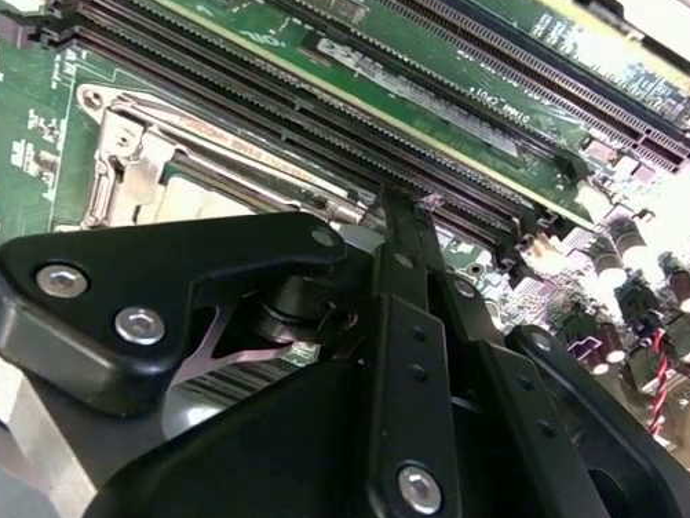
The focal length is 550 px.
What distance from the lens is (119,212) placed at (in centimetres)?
17.3

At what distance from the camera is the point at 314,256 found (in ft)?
0.34

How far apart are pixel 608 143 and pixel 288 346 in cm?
10.2

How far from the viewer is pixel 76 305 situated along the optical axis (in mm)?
71

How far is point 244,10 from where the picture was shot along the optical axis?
118 millimetres

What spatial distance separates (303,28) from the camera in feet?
0.41

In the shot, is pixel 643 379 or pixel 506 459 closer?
pixel 506 459

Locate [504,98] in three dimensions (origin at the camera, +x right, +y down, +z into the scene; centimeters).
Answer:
(4.2, -4.2, 14.1)

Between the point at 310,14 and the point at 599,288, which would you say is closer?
the point at 310,14

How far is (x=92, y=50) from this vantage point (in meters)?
0.14

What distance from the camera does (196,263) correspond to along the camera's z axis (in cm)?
8.8

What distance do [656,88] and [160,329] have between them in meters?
0.13

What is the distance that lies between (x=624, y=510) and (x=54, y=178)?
0.588 feet

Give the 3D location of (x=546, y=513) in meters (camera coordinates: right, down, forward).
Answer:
(0.025, 0.032, 0.067)

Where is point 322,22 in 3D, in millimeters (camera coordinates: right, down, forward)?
(-5, -57, 130)

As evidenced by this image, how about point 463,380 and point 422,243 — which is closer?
point 463,380

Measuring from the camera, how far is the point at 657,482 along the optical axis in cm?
8.8

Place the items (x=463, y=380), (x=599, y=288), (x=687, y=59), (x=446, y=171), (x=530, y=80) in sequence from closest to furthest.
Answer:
1. (x=687, y=59)
2. (x=463, y=380)
3. (x=530, y=80)
4. (x=446, y=171)
5. (x=599, y=288)

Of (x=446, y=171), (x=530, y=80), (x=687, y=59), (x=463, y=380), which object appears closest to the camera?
(x=687, y=59)

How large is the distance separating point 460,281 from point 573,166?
4.6 centimetres

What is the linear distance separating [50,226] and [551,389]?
16.9cm

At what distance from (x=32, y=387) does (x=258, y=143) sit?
0.10 meters

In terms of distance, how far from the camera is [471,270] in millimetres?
177
